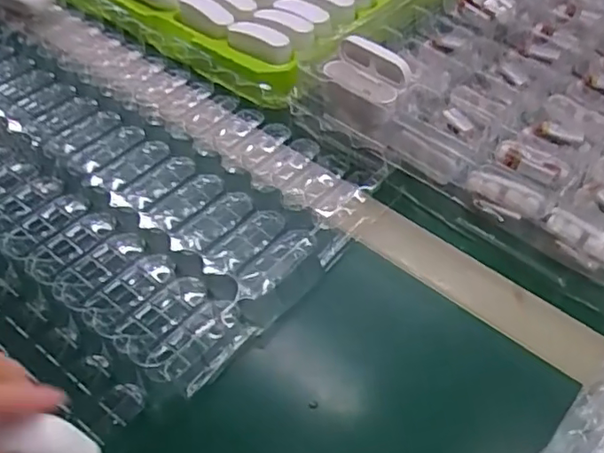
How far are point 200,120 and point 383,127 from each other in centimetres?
15.7

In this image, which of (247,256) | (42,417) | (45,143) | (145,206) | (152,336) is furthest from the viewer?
(45,143)

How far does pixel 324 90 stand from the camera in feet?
1.536

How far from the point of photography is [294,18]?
0.563 meters

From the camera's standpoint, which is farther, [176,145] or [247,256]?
[176,145]

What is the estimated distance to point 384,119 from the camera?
0.453 metres

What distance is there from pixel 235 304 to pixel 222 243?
5.5 centimetres

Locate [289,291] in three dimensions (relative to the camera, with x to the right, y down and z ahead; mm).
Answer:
(-7, 44, 397)

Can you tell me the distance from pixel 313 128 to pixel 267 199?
7.6 centimetres

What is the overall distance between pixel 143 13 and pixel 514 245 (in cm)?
41.9

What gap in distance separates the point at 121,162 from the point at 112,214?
48mm

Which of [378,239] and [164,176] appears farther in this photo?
[164,176]

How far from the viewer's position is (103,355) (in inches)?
14.52

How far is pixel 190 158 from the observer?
485 mm

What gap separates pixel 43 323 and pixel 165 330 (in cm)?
8.1

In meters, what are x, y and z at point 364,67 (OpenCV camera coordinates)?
(0.049, -0.122, 0.455)

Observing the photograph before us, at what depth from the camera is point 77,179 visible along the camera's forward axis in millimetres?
473

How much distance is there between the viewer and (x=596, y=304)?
38.0 centimetres

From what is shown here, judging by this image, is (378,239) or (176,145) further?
(176,145)

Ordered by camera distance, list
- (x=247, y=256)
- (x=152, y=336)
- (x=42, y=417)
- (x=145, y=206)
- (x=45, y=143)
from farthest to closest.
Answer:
(x=45, y=143)
(x=145, y=206)
(x=247, y=256)
(x=152, y=336)
(x=42, y=417)

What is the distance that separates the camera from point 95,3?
0.629 m

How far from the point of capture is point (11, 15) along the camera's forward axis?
24.71 inches

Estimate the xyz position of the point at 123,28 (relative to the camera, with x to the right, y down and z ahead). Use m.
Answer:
(-0.170, -0.192, 0.613)
